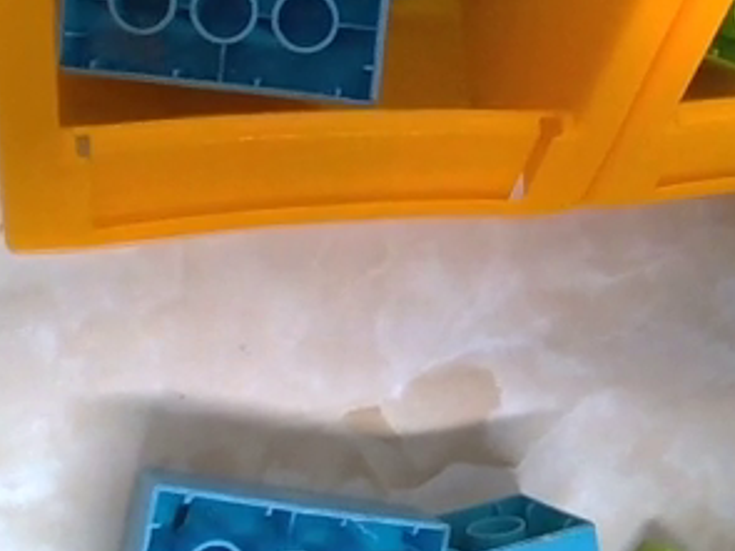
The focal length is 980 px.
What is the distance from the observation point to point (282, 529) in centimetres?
20.8

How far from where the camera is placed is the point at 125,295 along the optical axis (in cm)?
21.4

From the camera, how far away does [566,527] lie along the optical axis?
220 millimetres

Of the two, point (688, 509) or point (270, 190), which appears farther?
point (688, 509)

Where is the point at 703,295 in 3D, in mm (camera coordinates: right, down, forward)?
(91, 5, 266)

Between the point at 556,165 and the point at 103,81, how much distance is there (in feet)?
0.324

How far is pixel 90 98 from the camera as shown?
209 mm

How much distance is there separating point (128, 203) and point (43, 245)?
0.017 meters

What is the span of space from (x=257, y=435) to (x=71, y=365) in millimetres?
44

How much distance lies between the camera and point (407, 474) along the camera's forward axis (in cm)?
23.6

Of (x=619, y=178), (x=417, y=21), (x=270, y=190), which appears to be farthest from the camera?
(x=417, y=21)

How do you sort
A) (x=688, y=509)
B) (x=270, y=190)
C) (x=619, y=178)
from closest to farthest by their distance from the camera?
(x=270, y=190)
(x=619, y=178)
(x=688, y=509)

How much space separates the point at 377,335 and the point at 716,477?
4.08 inches

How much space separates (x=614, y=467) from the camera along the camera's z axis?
0.255 metres

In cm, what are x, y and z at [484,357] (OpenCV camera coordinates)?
(2.9, 2.0, 24.3)

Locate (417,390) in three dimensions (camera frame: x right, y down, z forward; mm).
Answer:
(12, 27, 237)

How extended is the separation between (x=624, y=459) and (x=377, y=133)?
0.120m

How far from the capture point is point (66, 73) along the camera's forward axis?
18.7cm

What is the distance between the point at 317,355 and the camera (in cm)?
22.9

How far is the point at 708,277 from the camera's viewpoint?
267mm

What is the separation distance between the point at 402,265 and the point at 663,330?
0.076m

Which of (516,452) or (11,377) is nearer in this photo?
(11,377)

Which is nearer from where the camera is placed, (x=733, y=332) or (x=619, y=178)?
(x=619, y=178)
